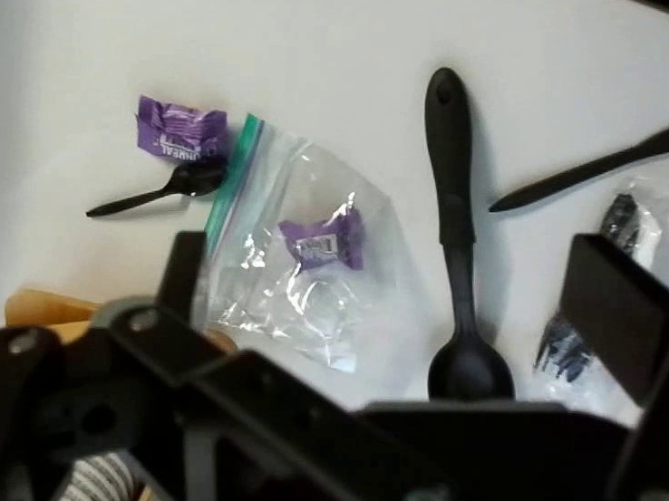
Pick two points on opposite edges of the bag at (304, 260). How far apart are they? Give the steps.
Physical span ≈ 19.1 cm
Edge pixels: (216, 215), (434, 328)
Span in the image = √((434 - 216)² + (328 - 215)²) = 246 px
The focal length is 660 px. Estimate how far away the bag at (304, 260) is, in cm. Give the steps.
Depth = focal length × physical span / span in the image = 660 × 19.1 / 246 = 51.2 cm
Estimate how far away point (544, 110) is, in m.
0.432
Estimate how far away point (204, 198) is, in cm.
52.5
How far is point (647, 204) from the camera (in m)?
0.438
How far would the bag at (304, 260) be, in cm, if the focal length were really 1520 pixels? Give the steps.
Depth = focal length × physical span / span in the image = 1520 × 19.1 / 246 = 118.0 cm
